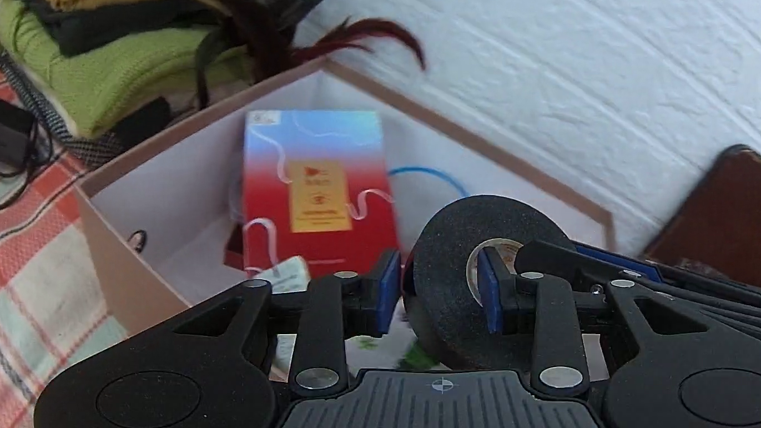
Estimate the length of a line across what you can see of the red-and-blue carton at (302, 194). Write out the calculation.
Real size ≈ 10.0 cm
Edges: (243, 194), (391, 194)
Size in the image = 391 - 243 = 148 px
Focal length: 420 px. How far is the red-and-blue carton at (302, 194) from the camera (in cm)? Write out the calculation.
Depth = focal length × real size / size in the image = 420 × 10.0 / 148 = 28.4 cm
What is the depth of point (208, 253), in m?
0.28
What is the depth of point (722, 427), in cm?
4.1
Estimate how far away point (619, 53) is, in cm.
36.5
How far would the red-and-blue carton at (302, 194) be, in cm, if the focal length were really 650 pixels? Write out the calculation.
Depth = focal length × real size / size in the image = 650 × 10.0 / 148 = 43.9 cm
